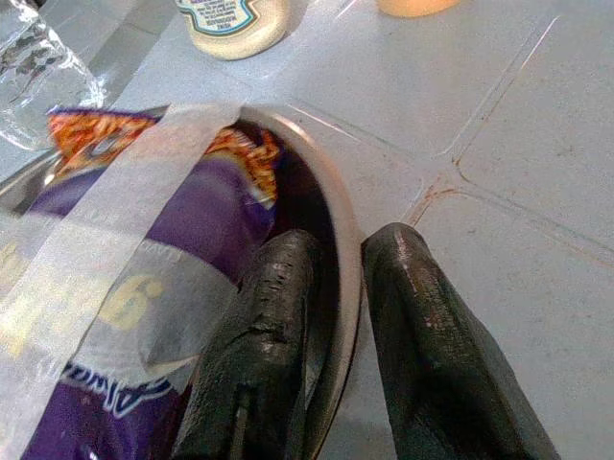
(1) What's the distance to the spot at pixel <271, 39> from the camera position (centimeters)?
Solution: 21.2 cm
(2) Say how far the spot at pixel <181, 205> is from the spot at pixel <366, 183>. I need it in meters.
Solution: 0.071 m
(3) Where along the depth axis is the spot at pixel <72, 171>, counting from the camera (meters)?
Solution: 0.138 m
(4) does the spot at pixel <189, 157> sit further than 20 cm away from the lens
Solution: nope
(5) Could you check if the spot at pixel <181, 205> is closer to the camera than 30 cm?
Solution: yep
